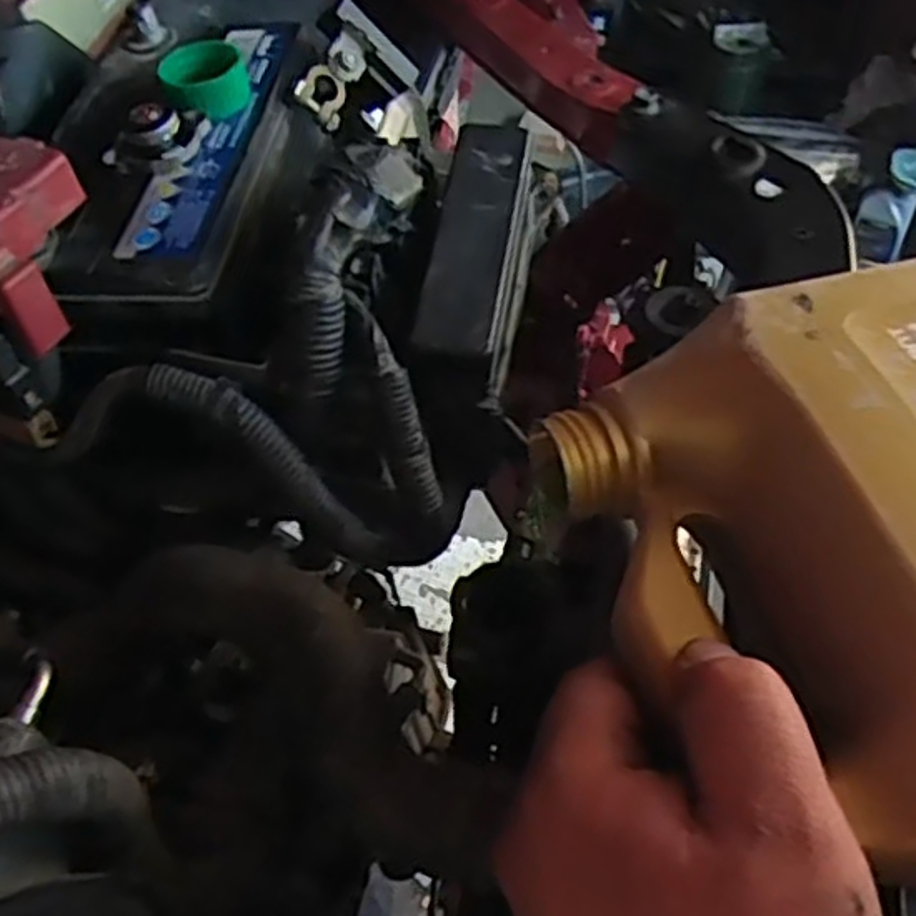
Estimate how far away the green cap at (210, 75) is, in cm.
51.4
